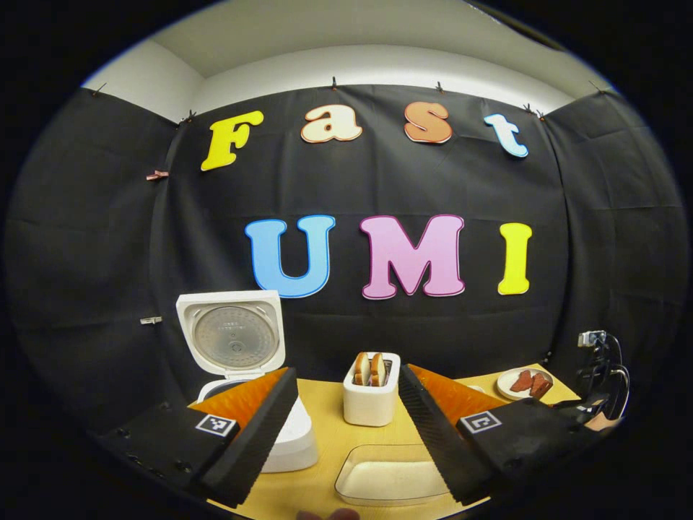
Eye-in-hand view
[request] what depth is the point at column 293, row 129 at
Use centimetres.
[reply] Depth: 79.1cm.
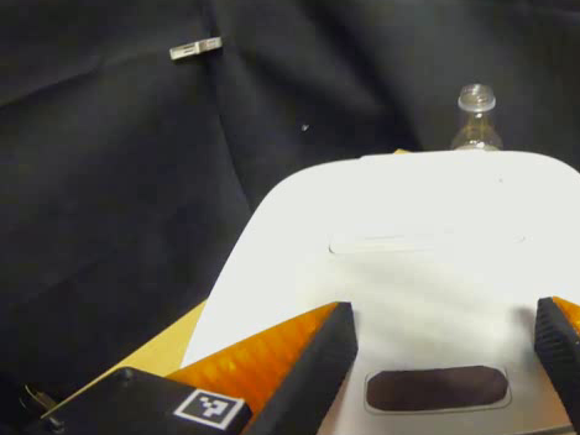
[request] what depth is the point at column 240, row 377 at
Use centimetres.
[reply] Depth: 11.0cm.
